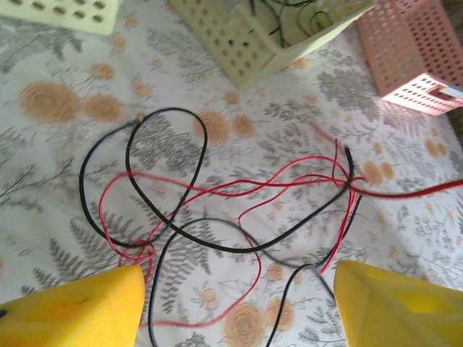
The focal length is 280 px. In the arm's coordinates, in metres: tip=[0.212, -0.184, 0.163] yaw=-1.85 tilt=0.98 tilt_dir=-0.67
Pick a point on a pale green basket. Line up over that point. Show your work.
Pale green basket: at (249, 54)
Going straight down, the gripper lands at: (140, 291)
Offset right in the picture ≈ 0.073 m
Offset up in the picture ≈ 0.230 m
Picture right, in the arm's axes = (cos(yaw), sin(yaw)) = (cos(-1.85), sin(-1.85)) = (-0.276, -0.961)
Picture up, in the arm's axes = (-sin(yaw), cos(yaw)) = (0.961, -0.276)
Move = offset right × picture right + offset up × picture up = 0.073 × (-0.276, -0.961) + 0.230 × (0.961, -0.276) = (0.201, -0.134) m
Goal = tip + move = (0.212, -0.184) + (0.201, -0.134) = (0.413, -0.318) m
Distance to move = √(0.201² + (-0.134)²) = 0.242 m
Lined up to begin with (within 0.02 m)? 0.242 ≥ 0.02, so no
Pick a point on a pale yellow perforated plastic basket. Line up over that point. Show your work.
Pale yellow perforated plastic basket: at (90, 16)
Going straight down, the gripper lands at: (140, 291)
Offset right in the picture ≈ -0.078 m
Offset up in the picture ≈ 0.225 m
Picture right, in the arm's axes = (cos(yaw), sin(yaw)) = (cos(-1.85), sin(-1.85)) = (-0.276, -0.961)
Picture up, in the arm's axes = (-sin(yaw), cos(yaw)) = (0.961, -0.276)
Move = offset right × picture right + offset up × picture up = -0.078 × (-0.276, -0.961) + 0.225 × (0.961, -0.276) = (0.238, 0.013) m
Goal = tip + move = (0.212, -0.184) + (0.238, 0.013) = (0.450, -0.171) m
Distance to move = √(0.238² + 0.013²) = 0.238 m
Lined up to begin with (within 0.02 m)? 0.238 ≥ 0.02, so no
